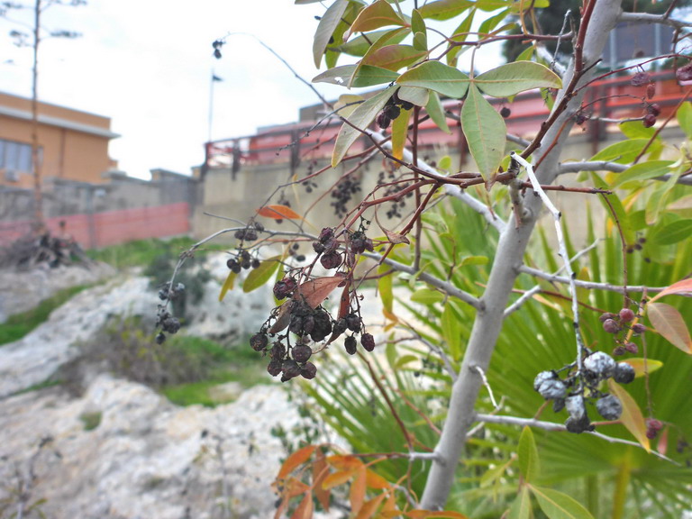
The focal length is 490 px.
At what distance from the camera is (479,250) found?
4.58 feet

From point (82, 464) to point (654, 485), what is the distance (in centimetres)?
299

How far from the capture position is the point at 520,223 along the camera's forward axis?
1.78 ft

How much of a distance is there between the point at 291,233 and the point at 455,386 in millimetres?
399

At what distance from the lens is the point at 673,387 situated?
101 centimetres

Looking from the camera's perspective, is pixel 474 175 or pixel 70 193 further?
pixel 70 193

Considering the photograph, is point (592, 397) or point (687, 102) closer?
point (592, 397)

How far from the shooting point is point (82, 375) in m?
4.22

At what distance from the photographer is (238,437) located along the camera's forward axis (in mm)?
3240

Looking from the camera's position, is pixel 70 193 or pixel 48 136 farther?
pixel 48 136

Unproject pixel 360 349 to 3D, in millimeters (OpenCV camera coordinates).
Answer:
(87, 527, 2887)

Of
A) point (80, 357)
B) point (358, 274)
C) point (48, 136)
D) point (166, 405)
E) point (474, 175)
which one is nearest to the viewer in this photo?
point (474, 175)

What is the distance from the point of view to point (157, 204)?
10328mm

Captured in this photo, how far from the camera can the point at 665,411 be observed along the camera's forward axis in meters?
1.04

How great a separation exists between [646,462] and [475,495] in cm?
46

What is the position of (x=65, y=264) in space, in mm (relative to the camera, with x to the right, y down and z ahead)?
(-3500, 62, 6129)

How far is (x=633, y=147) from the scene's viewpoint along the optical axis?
0.76 m

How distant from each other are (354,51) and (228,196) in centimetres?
923

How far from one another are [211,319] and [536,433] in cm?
481

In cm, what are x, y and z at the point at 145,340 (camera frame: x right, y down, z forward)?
(-170, 68, 417)

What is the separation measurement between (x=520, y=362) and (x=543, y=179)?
1.84 feet

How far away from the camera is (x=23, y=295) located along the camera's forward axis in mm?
6402

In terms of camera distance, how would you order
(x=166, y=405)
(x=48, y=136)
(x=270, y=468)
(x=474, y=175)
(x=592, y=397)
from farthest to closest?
(x=48, y=136)
(x=166, y=405)
(x=270, y=468)
(x=474, y=175)
(x=592, y=397)
